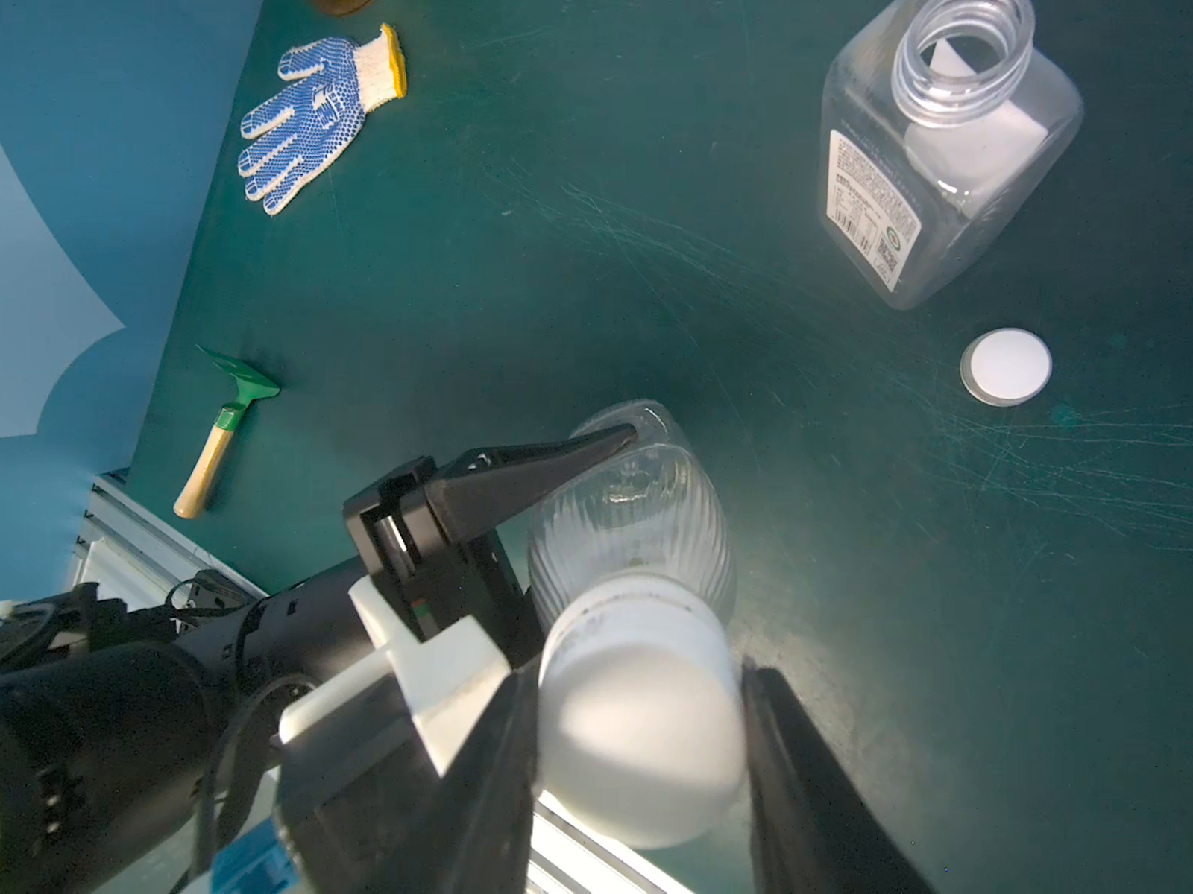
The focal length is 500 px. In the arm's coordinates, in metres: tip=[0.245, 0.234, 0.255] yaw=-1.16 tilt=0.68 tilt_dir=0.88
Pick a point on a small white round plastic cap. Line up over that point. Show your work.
Small white round plastic cap: pixel (635, 750)
Spot straight below the gripper: (650, 708)
Error right in the picture ≈ 0.000 m
Error up in the picture ≈ -0.004 m
Picture right, in the arm's axes = (cos(yaw), sin(yaw)) = (cos(-1.16), sin(-1.16)) = (0.399, -0.917)
Picture up, in the arm's axes = (-sin(yaw), cos(yaw)) = (0.917, 0.399)
Move = error right · picture right + error up · picture up = 0.000 · (0.399, -0.917) + (-0.004) · (0.917, 0.399) = (-0.004, -0.002) m
Target = tip + move = (0.245, 0.234) + (-0.004, -0.002) = (0.241, 0.232) m
Length of the move = √((-0.004)² + (-0.002)²) = 0.004 m
Lined up to begin with (within 0.02 m)? 0.004 < 0.02, so yes
